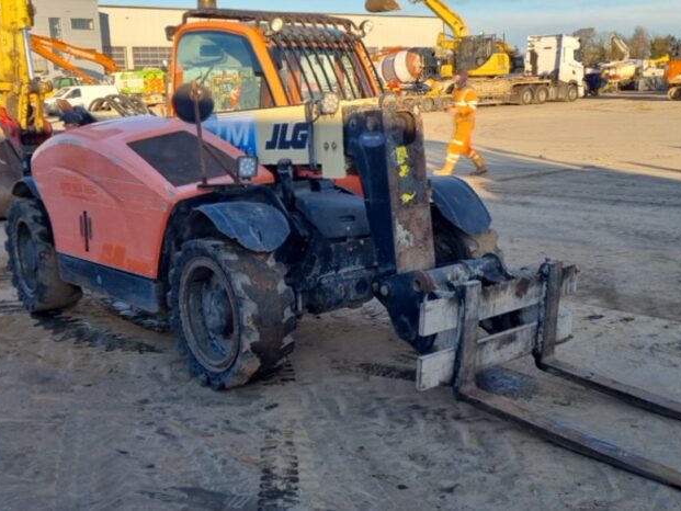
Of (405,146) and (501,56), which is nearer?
(405,146)

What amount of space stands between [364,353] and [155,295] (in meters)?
1.43

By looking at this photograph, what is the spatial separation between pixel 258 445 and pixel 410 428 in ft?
2.61

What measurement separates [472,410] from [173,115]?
326 cm

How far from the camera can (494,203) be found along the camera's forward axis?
1193 cm

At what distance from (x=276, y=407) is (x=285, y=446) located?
1.80ft

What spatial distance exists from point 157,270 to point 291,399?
1267 millimetres

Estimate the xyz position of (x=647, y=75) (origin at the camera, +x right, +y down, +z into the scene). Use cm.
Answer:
(1723, -1012, 4831)

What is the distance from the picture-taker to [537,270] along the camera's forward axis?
16.3 ft

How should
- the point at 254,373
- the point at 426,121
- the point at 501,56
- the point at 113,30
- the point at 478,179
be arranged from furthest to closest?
1. the point at 113,30
2. the point at 501,56
3. the point at 426,121
4. the point at 478,179
5. the point at 254,373

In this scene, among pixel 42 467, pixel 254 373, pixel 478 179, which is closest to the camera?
pixel 42 467

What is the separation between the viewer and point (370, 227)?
16.7ft

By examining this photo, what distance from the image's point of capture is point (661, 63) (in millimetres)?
51125

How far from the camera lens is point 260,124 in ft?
18.2

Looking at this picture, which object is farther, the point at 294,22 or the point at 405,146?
the point at 294,22

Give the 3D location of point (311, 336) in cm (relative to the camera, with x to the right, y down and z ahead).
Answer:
(-21, 58, 625)

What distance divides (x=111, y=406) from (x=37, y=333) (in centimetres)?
189

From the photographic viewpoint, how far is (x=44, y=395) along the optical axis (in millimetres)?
5200

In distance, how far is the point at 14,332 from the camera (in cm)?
665

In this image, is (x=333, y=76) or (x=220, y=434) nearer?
(x=220, y=434)

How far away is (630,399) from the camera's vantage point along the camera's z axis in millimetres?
4632

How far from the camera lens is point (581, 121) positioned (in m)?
28.1

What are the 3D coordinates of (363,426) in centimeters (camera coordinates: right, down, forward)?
(12, 90, 458)
